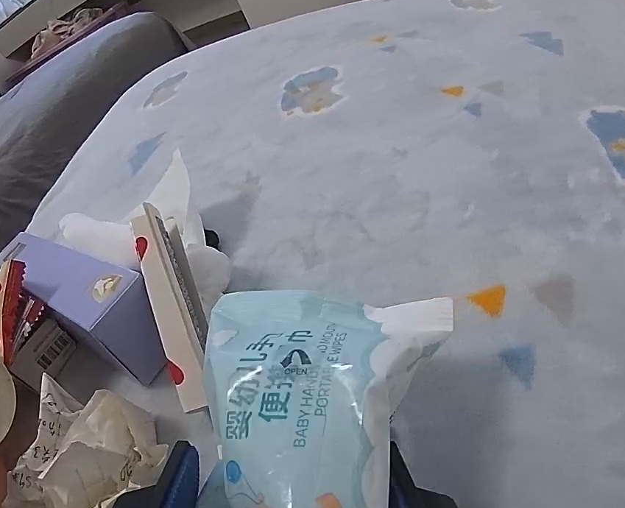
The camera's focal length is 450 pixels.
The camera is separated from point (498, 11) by 37.6 cm.
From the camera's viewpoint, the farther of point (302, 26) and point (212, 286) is point (302, 26).
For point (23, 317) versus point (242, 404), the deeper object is point (23, 317).
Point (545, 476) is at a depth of 11.5 cm.
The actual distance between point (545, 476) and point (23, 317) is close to 22.0 cm.
